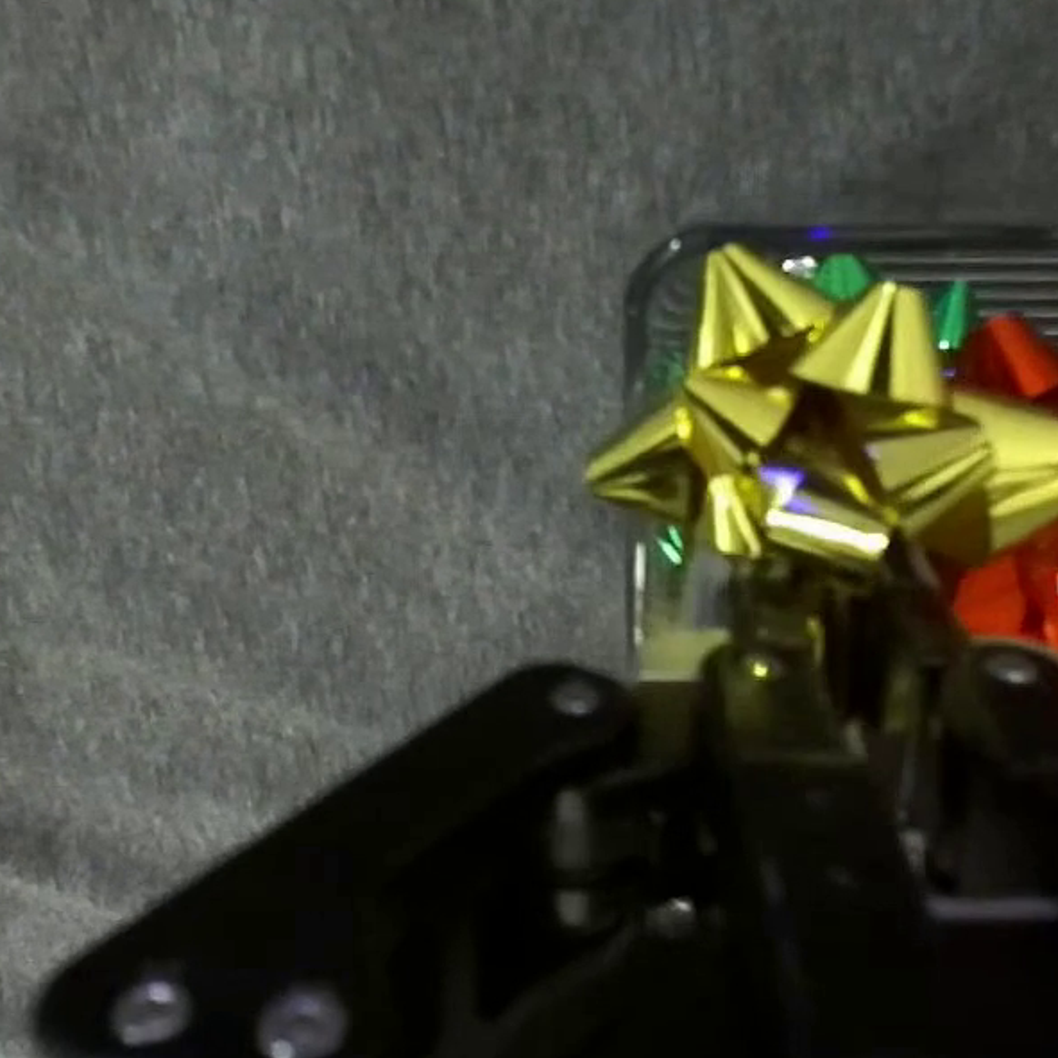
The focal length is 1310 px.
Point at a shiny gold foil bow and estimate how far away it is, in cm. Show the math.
Position in the image: (817, 455)
Edge pixels: (692, 362), (1039, 527)
Apparent span = √((1039 − 692)² + (527 − 362)²) = 384 px
Physical span ≈ 4.6 cm
Distance = focal length × physical span ÷ apparent span = 1310 × 4.6 ÷ 384 = 15.7 cm
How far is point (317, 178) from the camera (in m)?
0.239
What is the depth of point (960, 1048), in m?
0.074
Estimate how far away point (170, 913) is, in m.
0.092
